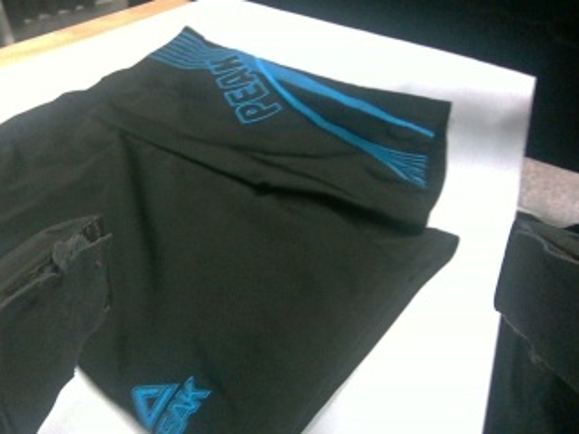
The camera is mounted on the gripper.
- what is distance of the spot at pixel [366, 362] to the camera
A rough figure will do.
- 21 cm
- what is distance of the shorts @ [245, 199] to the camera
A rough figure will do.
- 28 cm
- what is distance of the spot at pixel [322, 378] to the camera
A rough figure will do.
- 20 cm
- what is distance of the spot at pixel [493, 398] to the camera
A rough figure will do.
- 20 cm
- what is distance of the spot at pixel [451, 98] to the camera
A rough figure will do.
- 45 cm
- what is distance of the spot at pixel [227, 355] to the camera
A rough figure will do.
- 19 cm
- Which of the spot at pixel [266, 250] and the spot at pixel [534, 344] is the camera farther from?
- the spot at pixel [266, 250]
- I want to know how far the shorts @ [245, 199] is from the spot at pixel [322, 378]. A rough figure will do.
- 13 cm
